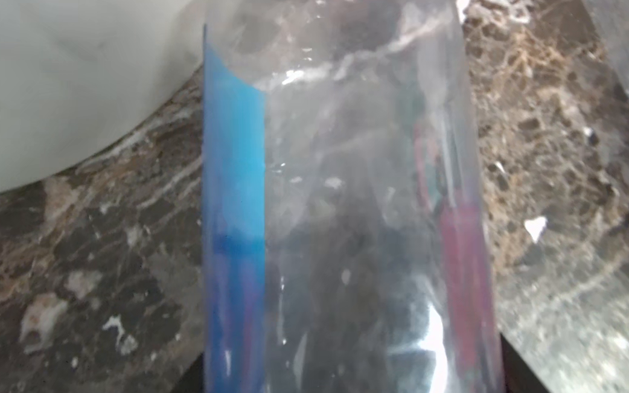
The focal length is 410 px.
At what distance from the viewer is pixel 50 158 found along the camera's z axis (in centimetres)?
13.8

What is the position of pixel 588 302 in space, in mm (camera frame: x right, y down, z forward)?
(90, 32, 132)

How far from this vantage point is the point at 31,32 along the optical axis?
3.38 inches

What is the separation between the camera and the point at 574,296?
132mm

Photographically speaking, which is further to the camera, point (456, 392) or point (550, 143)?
point (550, 143)

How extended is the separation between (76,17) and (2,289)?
3.87 inches

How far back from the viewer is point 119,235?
14.8 cm

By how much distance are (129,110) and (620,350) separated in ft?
0.569

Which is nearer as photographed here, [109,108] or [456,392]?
[456,392]

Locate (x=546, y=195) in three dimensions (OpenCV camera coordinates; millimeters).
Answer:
(81, 0, 135)

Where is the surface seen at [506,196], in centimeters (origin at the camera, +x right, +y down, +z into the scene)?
(6.6, 0.0, 13.7)

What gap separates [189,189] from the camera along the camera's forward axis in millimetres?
147

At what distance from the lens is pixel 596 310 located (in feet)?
0.430

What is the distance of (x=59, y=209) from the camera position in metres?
0.151

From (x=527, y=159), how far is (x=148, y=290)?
13.4cm

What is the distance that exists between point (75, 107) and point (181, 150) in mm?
36

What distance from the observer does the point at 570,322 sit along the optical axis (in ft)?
0.432

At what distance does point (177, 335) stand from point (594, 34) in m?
0.178

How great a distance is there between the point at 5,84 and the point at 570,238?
16.3 centimetres

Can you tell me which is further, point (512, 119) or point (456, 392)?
point (512, 119)

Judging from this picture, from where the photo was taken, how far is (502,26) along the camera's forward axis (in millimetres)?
141
